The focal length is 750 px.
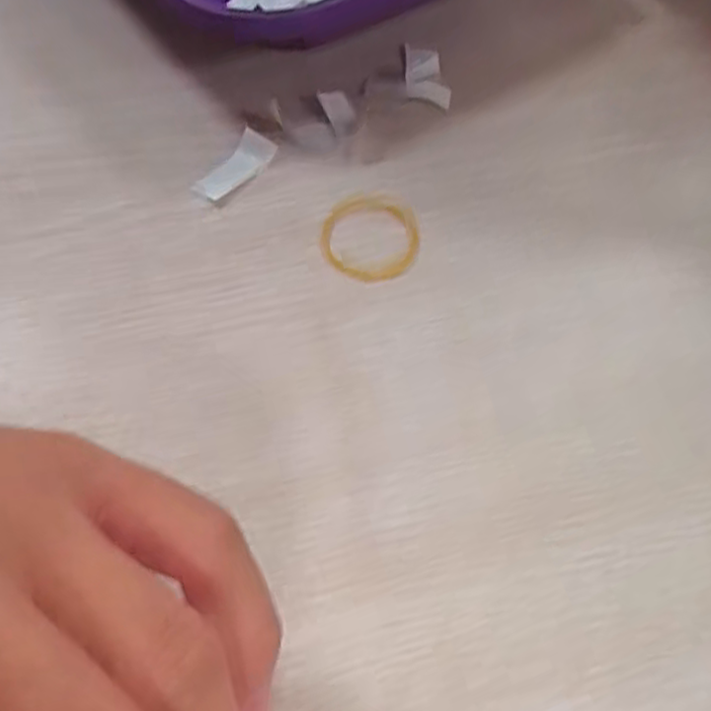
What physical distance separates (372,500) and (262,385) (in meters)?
0.047

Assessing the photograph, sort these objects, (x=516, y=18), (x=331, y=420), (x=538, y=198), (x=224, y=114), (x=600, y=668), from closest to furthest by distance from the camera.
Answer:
1. (x=600, y=668)
2. (x=331, y=420)
3. (x=538, y=198)
4. (x=224, y=114)
5. (x=516, y=18)

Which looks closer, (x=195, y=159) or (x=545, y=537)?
(x=545, y=537)

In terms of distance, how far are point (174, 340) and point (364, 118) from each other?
11.5 cm

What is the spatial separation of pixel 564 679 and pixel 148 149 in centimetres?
21.8

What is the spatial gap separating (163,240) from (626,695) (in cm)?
18.7

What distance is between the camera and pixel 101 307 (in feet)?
0.770

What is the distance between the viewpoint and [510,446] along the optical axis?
8.15 inches

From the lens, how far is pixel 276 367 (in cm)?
22.1

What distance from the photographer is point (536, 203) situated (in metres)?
0.260

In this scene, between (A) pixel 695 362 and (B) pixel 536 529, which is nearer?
(B) pixel 536 529

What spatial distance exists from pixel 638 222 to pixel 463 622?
15.4 cm

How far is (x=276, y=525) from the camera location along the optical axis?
0.194 meters

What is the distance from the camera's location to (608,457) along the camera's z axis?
0.681 ft

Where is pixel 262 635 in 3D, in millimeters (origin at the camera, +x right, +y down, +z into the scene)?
(-18, 53, 142)

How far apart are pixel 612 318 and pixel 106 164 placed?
18.3cm

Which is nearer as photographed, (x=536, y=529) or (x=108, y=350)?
(x=536, y=529)

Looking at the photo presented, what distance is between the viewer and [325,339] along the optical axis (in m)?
0.227

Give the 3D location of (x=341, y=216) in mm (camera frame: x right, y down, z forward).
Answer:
(-5, -47, 253)

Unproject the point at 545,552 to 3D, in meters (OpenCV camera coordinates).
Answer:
(0.049, 0.051, 0.192)

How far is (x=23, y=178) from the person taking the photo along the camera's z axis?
0.856ft

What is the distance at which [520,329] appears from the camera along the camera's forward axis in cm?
23.1

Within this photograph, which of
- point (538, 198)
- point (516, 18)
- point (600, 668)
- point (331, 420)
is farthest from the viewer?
point (516, 18)
